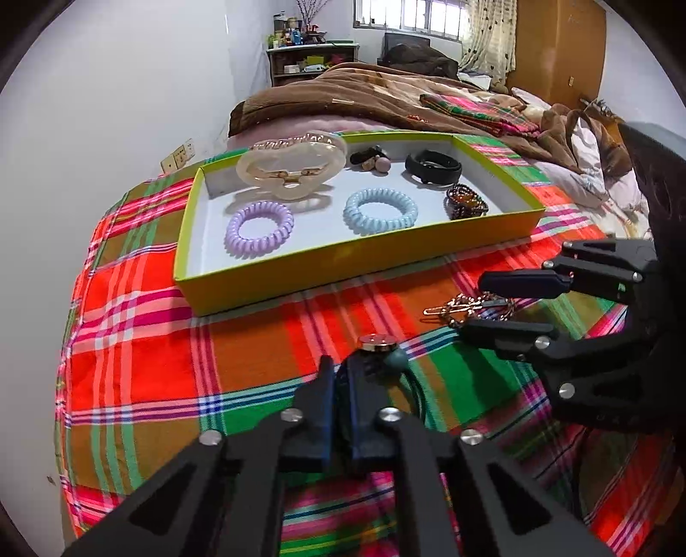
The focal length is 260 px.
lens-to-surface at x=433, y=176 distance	21.5 cm
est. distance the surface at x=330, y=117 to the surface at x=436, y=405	45.6 cm
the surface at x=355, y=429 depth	7.4 cm
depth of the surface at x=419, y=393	11.7 cm
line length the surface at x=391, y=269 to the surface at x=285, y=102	42.1 cm
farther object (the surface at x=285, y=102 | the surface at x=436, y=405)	the surface at x=285, y=102
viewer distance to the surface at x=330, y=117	38.4 cm
